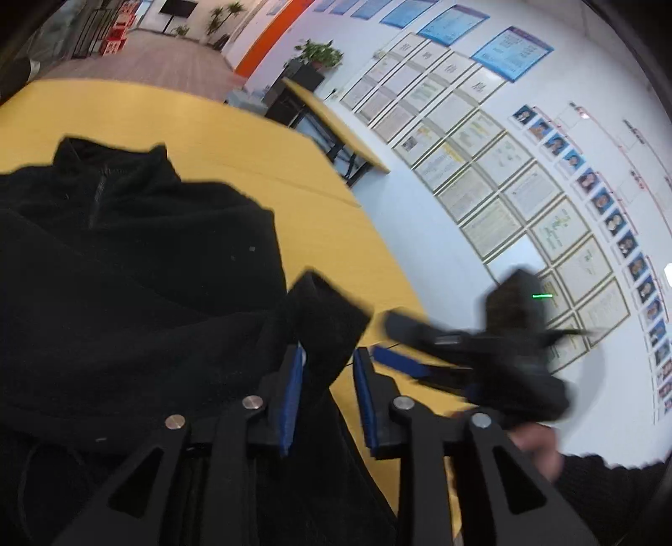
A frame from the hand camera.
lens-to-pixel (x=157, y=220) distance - 21.7 centimeters
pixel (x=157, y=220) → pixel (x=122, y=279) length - 8.1 centimeters
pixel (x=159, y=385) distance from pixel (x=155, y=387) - 0.4 centimeters
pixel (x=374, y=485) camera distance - 21.8 centimeters
